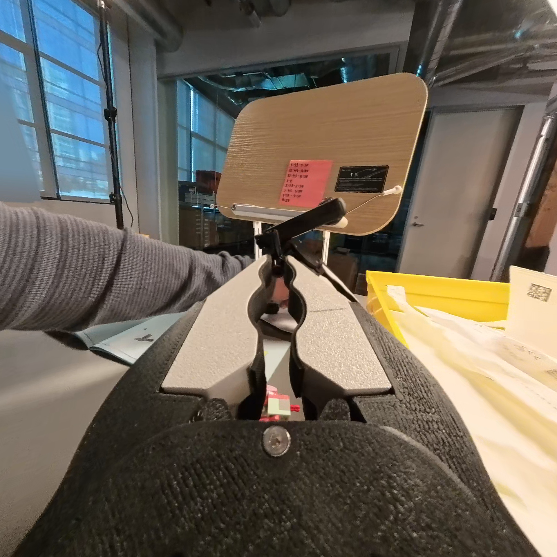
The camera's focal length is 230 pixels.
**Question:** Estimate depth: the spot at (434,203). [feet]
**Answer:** Somewhere near 11.2 feet.

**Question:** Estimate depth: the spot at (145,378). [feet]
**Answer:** Somewhere near 0.2 feet.

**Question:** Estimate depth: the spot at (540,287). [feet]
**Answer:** Somewhere near 0.5 feet.

